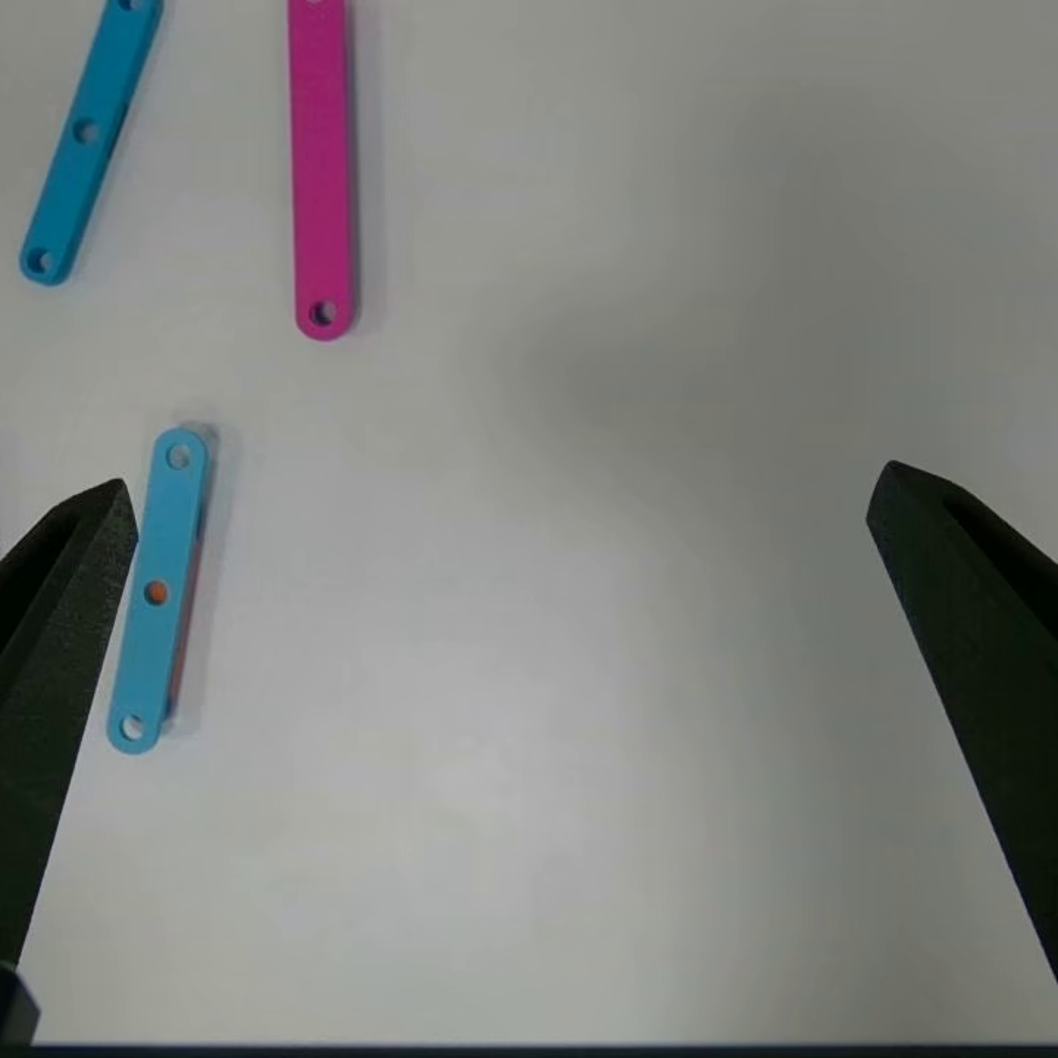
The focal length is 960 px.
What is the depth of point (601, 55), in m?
0.325
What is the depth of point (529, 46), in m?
0.329
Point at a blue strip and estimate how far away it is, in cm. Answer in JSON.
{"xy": [178, 465], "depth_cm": 35.0}
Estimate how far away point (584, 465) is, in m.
0.329
